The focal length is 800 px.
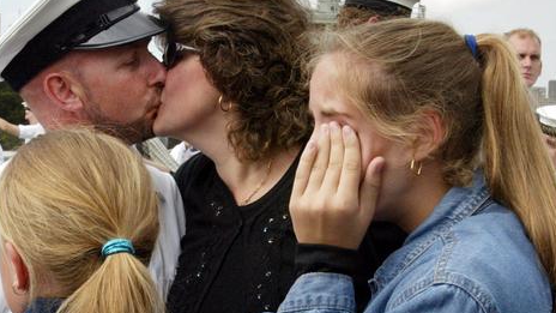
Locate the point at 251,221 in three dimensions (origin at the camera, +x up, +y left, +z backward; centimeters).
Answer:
(-18, 8, -226)

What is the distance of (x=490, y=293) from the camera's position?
1.49 meters

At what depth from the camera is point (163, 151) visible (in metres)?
4.32

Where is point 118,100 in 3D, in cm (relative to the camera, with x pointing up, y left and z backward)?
(17, 48, -238)

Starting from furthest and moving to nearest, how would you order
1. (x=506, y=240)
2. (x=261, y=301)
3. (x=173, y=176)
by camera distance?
(x=173, y=176) > (x=261, y=301) > (x=506, y=240)

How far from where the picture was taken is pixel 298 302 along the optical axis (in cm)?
169

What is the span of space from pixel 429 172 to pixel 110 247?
2.36 feet

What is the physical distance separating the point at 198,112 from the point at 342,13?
7.37ft

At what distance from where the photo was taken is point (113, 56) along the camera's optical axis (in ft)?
7.82

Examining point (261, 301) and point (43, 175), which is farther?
point (261, 301)

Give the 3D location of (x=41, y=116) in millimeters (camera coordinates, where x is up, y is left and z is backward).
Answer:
(123, 737, -2468)

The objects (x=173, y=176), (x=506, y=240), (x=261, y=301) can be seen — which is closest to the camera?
(x=506, y=240)

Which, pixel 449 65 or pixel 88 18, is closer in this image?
pixel 449 65

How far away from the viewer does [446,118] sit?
1.77 m

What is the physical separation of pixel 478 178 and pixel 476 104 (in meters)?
0.17

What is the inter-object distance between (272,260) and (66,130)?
65cm

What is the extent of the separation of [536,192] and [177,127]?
112cm

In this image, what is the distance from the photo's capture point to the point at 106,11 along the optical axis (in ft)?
7.93

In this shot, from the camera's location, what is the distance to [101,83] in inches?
93.6

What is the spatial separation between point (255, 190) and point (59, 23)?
2.54 feet

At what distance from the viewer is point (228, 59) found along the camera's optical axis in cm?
236

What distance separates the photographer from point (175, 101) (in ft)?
7.99

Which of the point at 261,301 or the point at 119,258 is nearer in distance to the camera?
the point at 119,258
